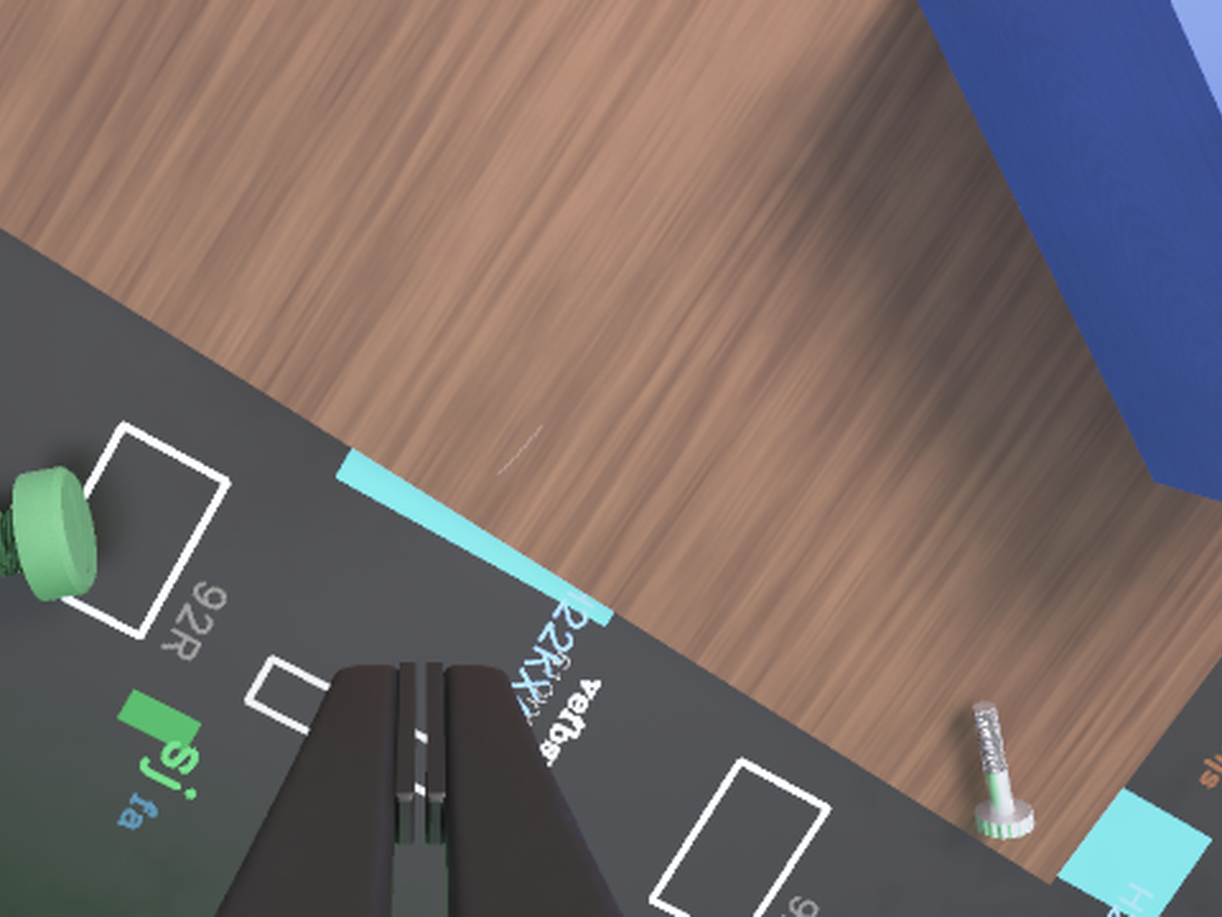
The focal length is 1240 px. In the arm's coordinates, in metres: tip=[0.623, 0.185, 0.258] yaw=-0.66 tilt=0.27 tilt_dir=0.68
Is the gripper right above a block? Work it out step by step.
Block: at (1136, 202)
Where the gripper would land: (376, 424)
Offset right in the image ~ 0.161 m
Offset up in the image ~ 0.054 m
Image right, in the arm's axes = (cos(yaw), sin(yaw)) = (cos(-0.66), sin(-0.66)) = (0.790, -0.613)
Image up, in the arm's axes = (-sin(yaw), cos(yaw)) = (0.613, 0.790)
Move = offset right * image right + offset up * image up = 0.161 * (0.790, -0.613) + 0.054 * (0.613, 0.790) = (0.160, -0.056) m
Target = tip + move = (0.623, 0.185) + (0.160, -0.056) = (0.783, 0.129) m
Length of the move = sqrt(0.160**2 + (-0.056)**2) = 0.170 m
Lined up (within 0.02 m)? 0.170 >= 0.02, so no
